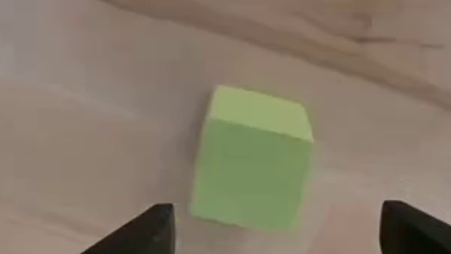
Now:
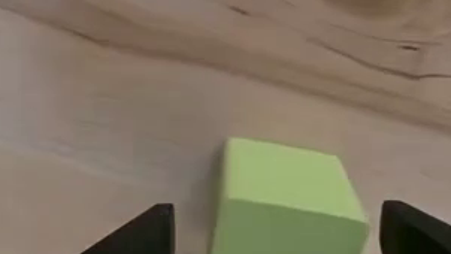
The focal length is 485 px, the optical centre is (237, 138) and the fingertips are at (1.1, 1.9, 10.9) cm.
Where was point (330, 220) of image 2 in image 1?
[288, 140]
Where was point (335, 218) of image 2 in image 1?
[292, 139]
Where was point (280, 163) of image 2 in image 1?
[253, 103]
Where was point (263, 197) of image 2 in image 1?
[237, 120]
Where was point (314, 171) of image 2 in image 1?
[280, 110]
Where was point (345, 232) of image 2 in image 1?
[299, 150]
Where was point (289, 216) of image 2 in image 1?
[255, 134]
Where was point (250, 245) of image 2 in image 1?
[225, 157]
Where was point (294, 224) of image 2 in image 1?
[259, 142]
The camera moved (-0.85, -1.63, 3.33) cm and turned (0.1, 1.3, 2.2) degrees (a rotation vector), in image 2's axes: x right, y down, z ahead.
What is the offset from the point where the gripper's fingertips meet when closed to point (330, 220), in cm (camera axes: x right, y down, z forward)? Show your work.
Match in image 1: (288, 140)
Lens distortion: small
Without the rotation = (288, 140) rotated by (-0.1, -1.3, -2.2) degrees = (277, 139)
Shift in y = 139 - 220 = -81 px
Pixels from centre = 139 - 138 = 1 px
Depth = (focal length * move down - pixels from centre * move ahead) / shift = (485 * (-1.63) - 1 * 3.33) / (-81) = (-790.55 - 3.33) / (-81) = -793.88 / (-81) = 9.8 cm
Right of the camera = (x - centre x) * depth / focal length = (330 - 237) * 9.8 / 485 = 1.9 cm
Down from the camera = (y - centre y) * depth / focal length = (220 - 138) * 9.8 / 485 = 1.7 cm
Offset = (right, down, depth) - fingertips = (1.9, 1.7, 9.8) - (1.1, 1.9, 10.9) = (0.8, -0.2, -1.1) cm
Between the fingers? yes
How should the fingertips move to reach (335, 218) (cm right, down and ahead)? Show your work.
Match in image 1: (292, 139)
Lens distortion: small
Without the rotation = (292, 139) rotated by (-0.1, -1.3, -2.2) degrees = (281, 138)
Shift in y = 138 - 218 = -80 px
Pixels from centre = 138 - 138 = 0 px
Depth = (focal length * move down - pixels from centre * move ahead) / shift = (485 * (-1.63) - 0 * 3.33) / (-80) = (-790.55 - 0) / (-80) = -790.55 / (-80) = 9.9 cm
Right of the camera = (x - centre x) * depth / focal length = (335 - 237) * 9.9 / 485 = 2.0 cm
Down from the camera = (y - centre y) * depth / focal length = (218 - 138) * 9.9 / 485 = 1.6 cm
Offset = (right, down, depth) - fingertips = (2.0, 1.6, 9.9) - (1.1, 1.9, 10.9) = (0.9, -0.3, -1.0) cm
Between the fingers? yes
